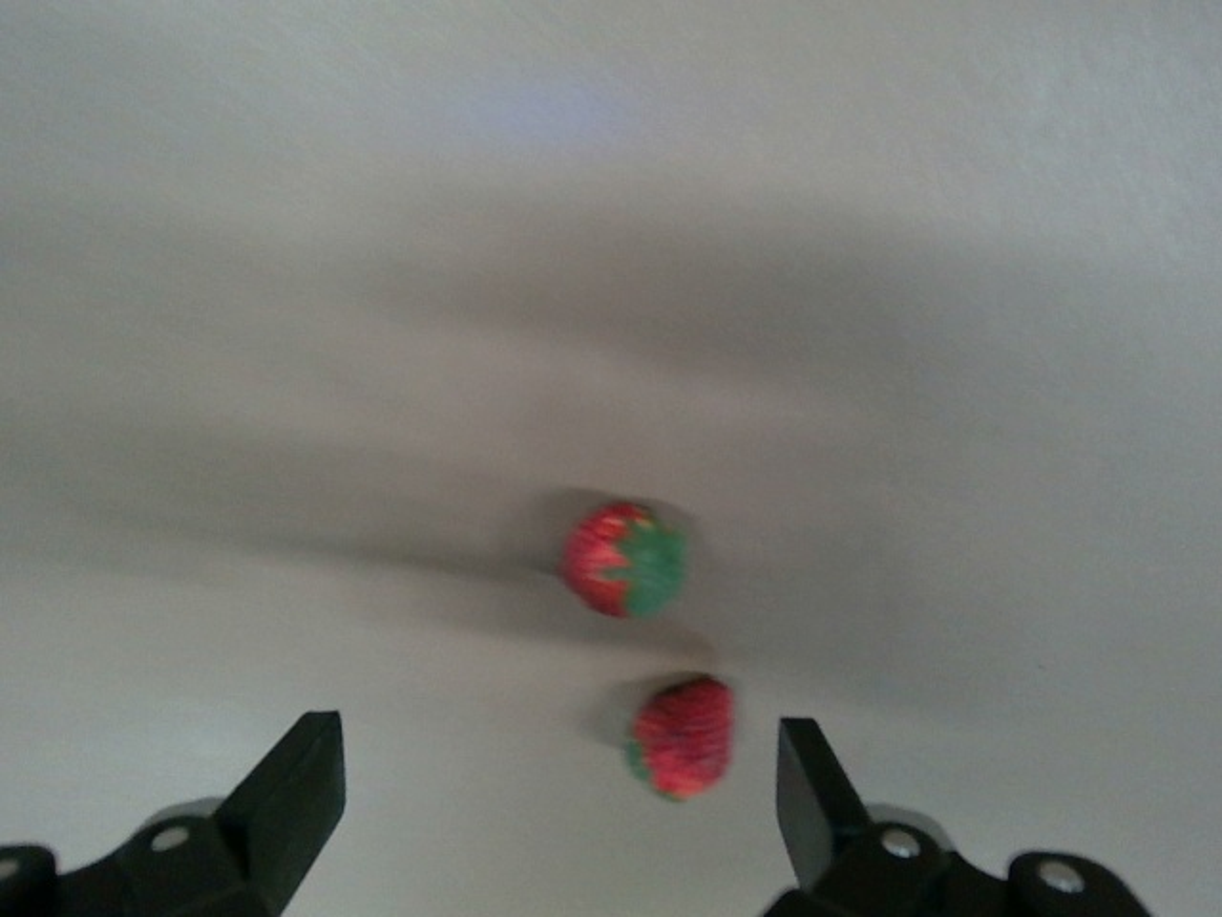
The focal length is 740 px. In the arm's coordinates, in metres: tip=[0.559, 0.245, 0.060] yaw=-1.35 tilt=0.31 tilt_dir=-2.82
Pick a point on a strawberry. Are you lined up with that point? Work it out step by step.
Strawberry: pixel (621, 562)
Going straight down, the gripper lands at: (570, 571)
Offset right in the picture ~ 0.015 m
Offset up in the picture ~ 0.019 m
Picture right, in the arm's axes = (cos(yaw), sin(yaw)) = (cos(-1.35), sin(-1.35)) = (0.219, -0.976)
Picture up, in the arm's axes = (-sin(yaw), cos(yaw)) = (0.976, 0.219)
Move = offset right * picture right + offset up * picture up = 0.015 * (0.219, -0.976) + 0.019 * (0.976, 0.219) = (0.022, -0.010) m
Target = tip + move = (0.559, 0.245) + (0.022, -0.010) = (0.581, 0.235) m
Length of the move = sqrt(0.022**2 + (-0.010)**2) = 0.024 m
Lined up (within 0.02 m)? 0.024 >= 0.02, so no
